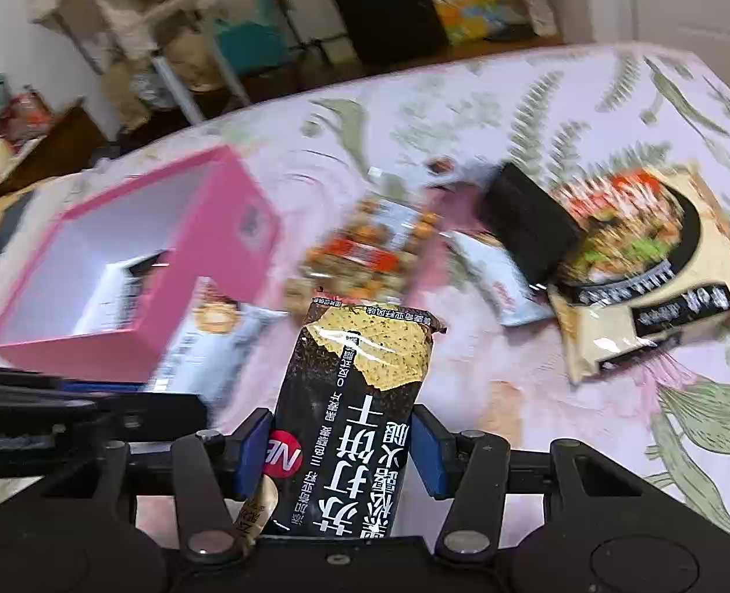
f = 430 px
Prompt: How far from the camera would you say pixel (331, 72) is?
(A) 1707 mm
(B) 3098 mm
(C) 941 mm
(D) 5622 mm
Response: (A) 1707 mm

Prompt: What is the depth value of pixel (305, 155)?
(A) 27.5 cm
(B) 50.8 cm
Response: (B) 50.8 cm

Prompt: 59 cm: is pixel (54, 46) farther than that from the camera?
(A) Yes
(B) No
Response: (A) Yes

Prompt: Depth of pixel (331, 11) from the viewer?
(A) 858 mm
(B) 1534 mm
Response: (B) 1534 mm

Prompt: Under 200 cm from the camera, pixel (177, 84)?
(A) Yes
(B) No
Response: (A) Yes

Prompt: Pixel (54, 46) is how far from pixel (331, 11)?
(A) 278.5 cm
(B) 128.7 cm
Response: (B) 128.7 cm

